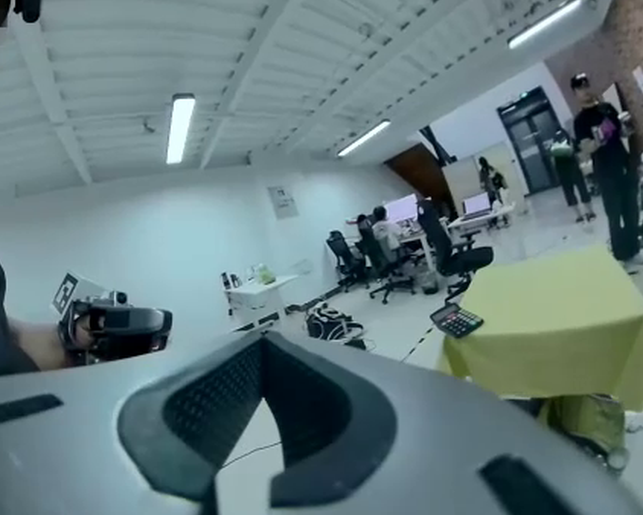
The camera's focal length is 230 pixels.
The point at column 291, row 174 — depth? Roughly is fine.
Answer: 411 cm
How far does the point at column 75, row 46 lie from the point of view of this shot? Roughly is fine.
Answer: 59 cm
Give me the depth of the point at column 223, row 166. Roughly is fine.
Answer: 338 cm
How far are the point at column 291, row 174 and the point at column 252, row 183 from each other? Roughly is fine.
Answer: 84 cm
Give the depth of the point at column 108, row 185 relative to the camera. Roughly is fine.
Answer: 223 cm
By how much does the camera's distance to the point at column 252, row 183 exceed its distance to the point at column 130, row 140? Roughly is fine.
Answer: 172 cm
